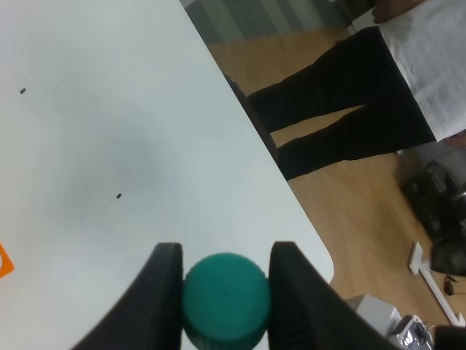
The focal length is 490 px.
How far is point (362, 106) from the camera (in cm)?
143.8
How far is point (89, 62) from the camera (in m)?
0.597
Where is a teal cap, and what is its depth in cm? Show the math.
Pixel: (226, 291)
Edges: (182, 301), (270, 301)
Apparent span = 270 - 182 = 88 px
Real span: about 1.9 cm
Depth = focal length * real span / apparent span = 490 * 1.9 / 88 = 10.6 cm
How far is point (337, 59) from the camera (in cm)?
139.6
